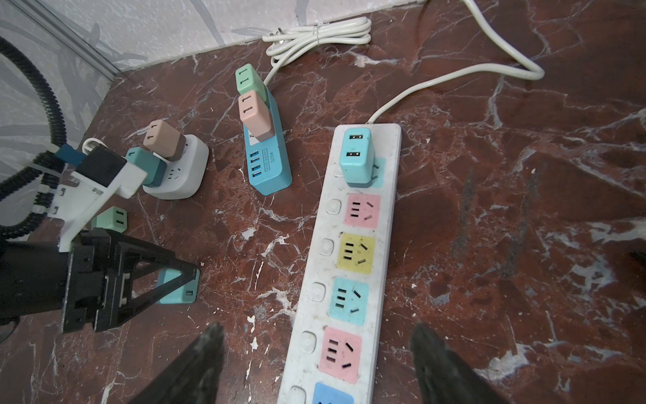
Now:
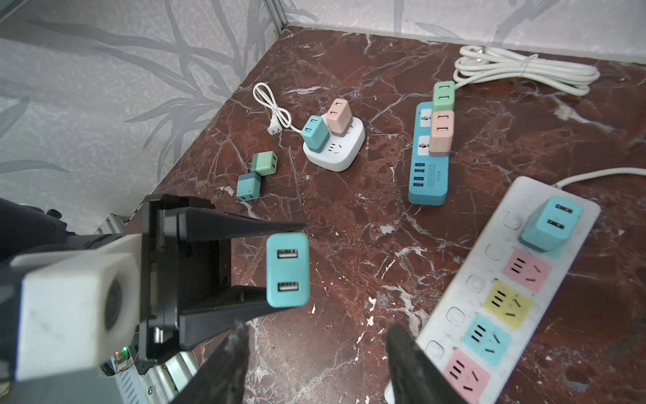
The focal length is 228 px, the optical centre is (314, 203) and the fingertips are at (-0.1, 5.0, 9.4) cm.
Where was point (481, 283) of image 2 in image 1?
[330, 244]
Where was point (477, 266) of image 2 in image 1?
[323, 228]
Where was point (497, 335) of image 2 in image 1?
[356, 289]
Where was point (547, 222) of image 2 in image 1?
[347, 155]
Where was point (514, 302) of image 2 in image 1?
[361, 247]
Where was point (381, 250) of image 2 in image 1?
[248, 259]
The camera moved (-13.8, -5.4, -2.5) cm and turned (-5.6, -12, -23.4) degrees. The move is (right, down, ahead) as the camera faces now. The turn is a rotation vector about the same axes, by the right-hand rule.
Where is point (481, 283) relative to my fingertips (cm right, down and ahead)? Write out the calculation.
In image 1: (330, 244)
Lens distortion: small
With the camera's turn undone = (330, 244) rotated by (5.6, 12, 23.4) degrees = (364, 235)
Shift in x = 364 - 481 = -117 px
Pixels from centre = 364 - 314 = 50 px
Depth = (focal length · move right - pixels from centre · move ahead) / shift = (228 · (-13.8) - 50 · (-2.5)) / (-117) = (-3146.4 - (-125)) / (-117) = -3021.4 / (-117) = 25.8 cm
Right of the camera ≈ 19.0 cm
Down from the camera ≈ 8.5 cm
Offset = (right, down, depth) - fingertips = (19.0, 8.5, 25.8) - (-0.1, 5.0, 9.4) = (19.1, 3.5, 16.4) cm
Would closing now pinch that exact spot? no
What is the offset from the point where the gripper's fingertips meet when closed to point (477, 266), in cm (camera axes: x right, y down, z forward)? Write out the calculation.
In image 1: (323, 228)
Lens distortion: small
With the camera's turn undone = (323, 228) rotated by (5.6, 12, 23.4) degrees = (364, 218)
Shift in x = 364 - 477 = -113 px
Pixels from centre = 364 - 314 = 50 px
Depth = (focal length · move right - pixels from centre · move ahead) / shift = (228 · (-13.8) - 50 · (-2.5)) / (-113) = (-3146.4 - (-125)) / (-113) = -3021.4 / (-113) = 26.7 cm
Right of the camera ≈ 19.2 cm
Down from the camera ≈ 6.9 cm
Offset = (right, down, depth) - fingertips = (19.2, 6.9, 26.7) - (-0.1, 5.0, 9.4) = (19.3, 1.9, 17.3) cm
Would closing now pinch that exact spot? no
